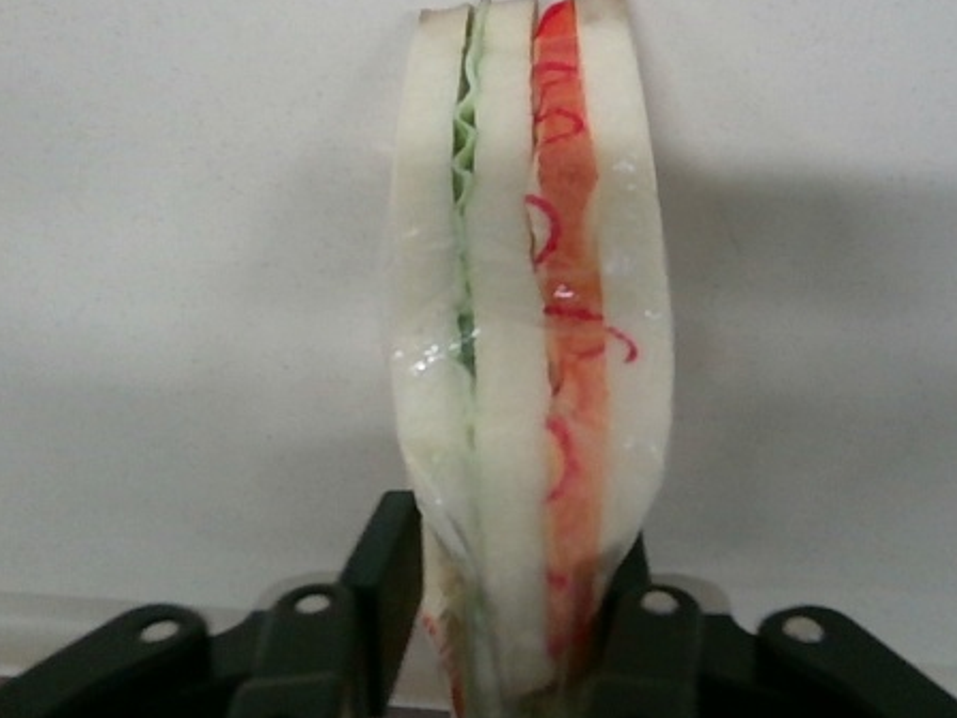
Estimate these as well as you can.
**Question:** Locate a sandwich and estimate the distance from the camera (m). (Use "unknown" if it's out of view.)
**Answer:** <528, 366>, 0.129 meters

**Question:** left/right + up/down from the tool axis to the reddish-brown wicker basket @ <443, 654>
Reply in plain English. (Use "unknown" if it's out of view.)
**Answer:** unknown

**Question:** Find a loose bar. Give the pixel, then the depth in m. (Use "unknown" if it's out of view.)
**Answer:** unknown

